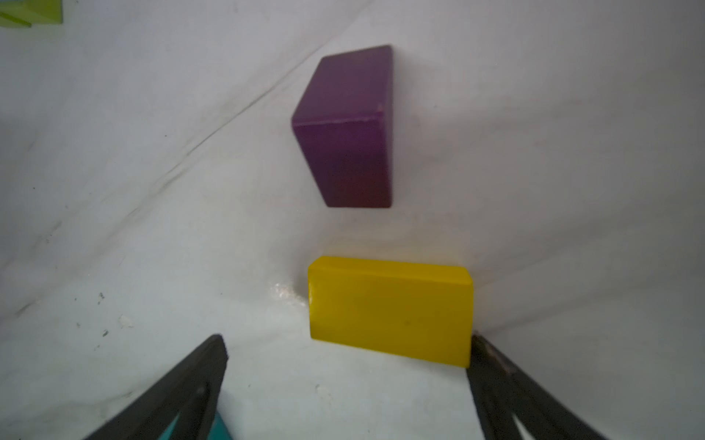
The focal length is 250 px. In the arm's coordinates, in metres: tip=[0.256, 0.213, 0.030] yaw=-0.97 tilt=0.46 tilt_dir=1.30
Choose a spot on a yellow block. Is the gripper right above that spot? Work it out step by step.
Yellow block: at (391, 312)
Where the gripper would land: (344, 341)
Error right in the image ≈ 0.018 m
Error up in the image ≈ 0.014 m
Image right, in the arm's axes = (cos(yaw), sin(yaw)) = (cos(-0.97), sin(-0.97)) = (0.565, -0.825)
Image up, in the arm's axes = (-sin(yaw), cos(yaw)) = (0.825, 0.565)
Move = error right × image right + error up × image up = 0.018 × (0.565, -0.825) + 0.014 × (0.825, 0.565) = (0.022, -0.007) m
Target = tip + move = (0.256, 0.213) + (0.022, -0.007) = (0.278, 0.206) m
Distance to move = √(0.022² + (-0.007)²) = 0.023 m
Lined up (within 0.02 m)? 0.023 ≥ 0.02, so no
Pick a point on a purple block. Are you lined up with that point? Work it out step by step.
Purple block: at (349, 133)
Where the gripper would land: (344, 341)
Error right in the image ≈ 0.006 m
Error up in the image ≈ 0.074 m
Image right, in the arm's axes = (cos(yaw), sin(yaw)) = (cos(-0.97), sin(-0.97)) = (0.565, -0.825)
Image up, in the arm's axes = (-sin(yaw), cos(yaw)) = (0.825, 0.565)
Move = error right × image right + error up × image up = 0.006 × (0.565, -0.825) + 0.074 × (0.825, 0.565) = (0.064, 0.037) m
Target = tip + move = (0.256, 0.213) + (0.064, 0.037) = (0.320, 0.250) m
Distance to move = √(0.064² + 0.037²) = 0.074 m
Lined up (within 0.02 m)? 0.074 ≥ 0.02, so no
